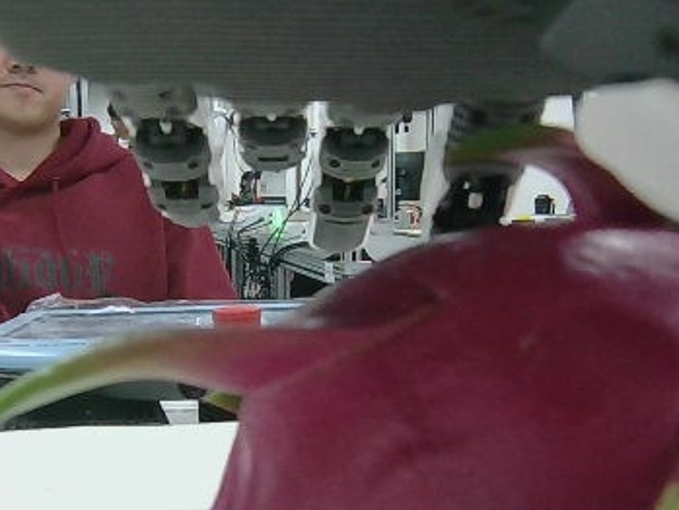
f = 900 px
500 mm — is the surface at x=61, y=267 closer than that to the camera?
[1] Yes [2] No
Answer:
2
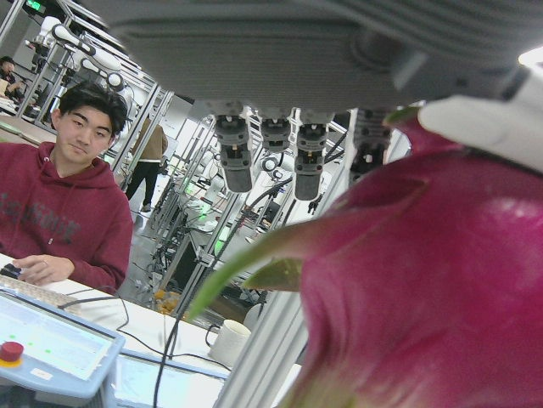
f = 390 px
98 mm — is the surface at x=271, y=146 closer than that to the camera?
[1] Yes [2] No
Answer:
2
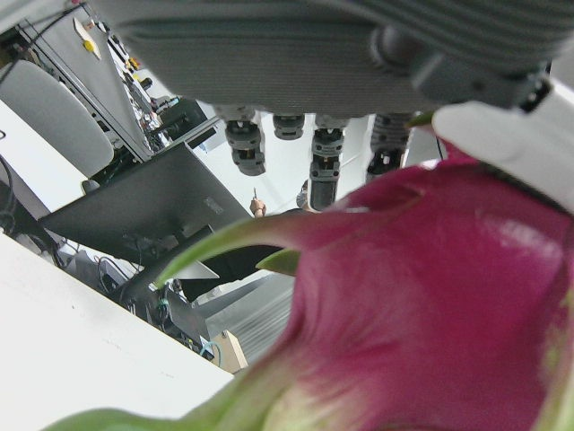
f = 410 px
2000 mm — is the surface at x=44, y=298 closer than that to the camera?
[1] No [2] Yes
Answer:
2
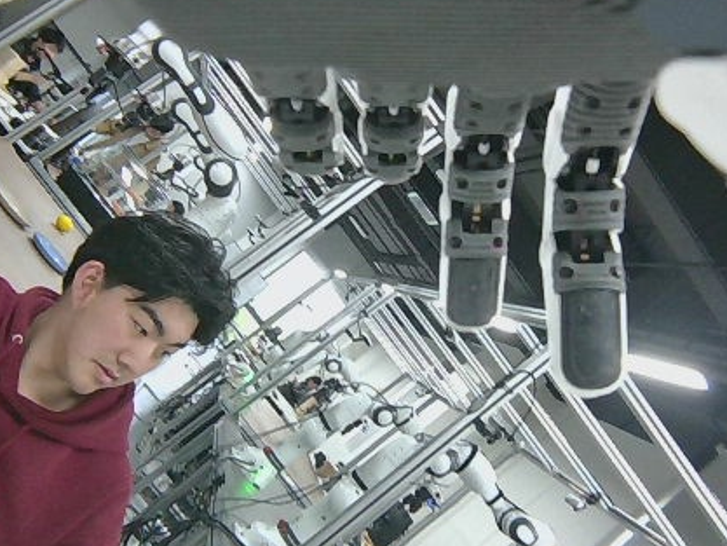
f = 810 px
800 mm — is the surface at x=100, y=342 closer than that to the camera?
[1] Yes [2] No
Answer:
2
